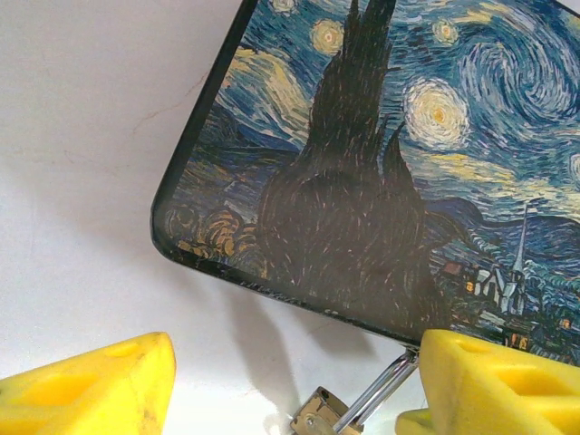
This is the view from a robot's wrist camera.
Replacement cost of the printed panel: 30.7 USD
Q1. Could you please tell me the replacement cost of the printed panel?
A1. 30.7 USD

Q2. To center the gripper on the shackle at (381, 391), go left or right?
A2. Right

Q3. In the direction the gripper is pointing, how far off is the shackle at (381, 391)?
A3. 3.9 cm

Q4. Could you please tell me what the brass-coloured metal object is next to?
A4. The panel with the painting print

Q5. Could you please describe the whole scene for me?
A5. A dark-edged, rounded-corner panel printed with a swirling night-sky painting in the style of The Starry Night lies on a pale surface. Near its lower edge is a metal object that looks like a padlock, with a brassy body and a shiny shackle. Yellow gripper fingers reach in from the bottom corners.

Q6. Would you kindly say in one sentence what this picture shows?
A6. The picture shows a panel printed with a swirling starry-night painting on a pale surface, with a brassy padlock-like object by its edge and two yellow gripper fingers in front.

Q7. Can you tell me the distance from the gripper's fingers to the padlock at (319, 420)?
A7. 11.8 cm

